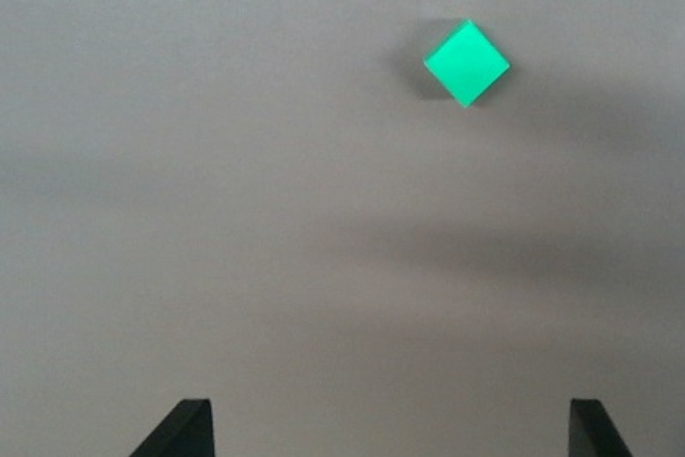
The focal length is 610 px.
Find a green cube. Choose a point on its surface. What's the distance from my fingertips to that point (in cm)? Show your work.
Where the fingertips would meet: pixel (391, 437), depth: about 16.4 cm
Green cube: pixel (465, 61), depth: about 32.2 cm
Ahead = object depth - fingertip depth = 32.2 - 16.4 = 15.8 cm
Right of the fingertips: about 2.9 cm
Down from the fingertips: about -14.0 cm
Total distance = sqrt(ahead^2 + right^2 + down^2) = sqrt(15.8^2 + 2.9^2 + (-14.0)^2) = 21.3 cm
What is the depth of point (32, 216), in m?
0.38
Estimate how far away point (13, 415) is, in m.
0.43
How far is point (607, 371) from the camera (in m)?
0.43
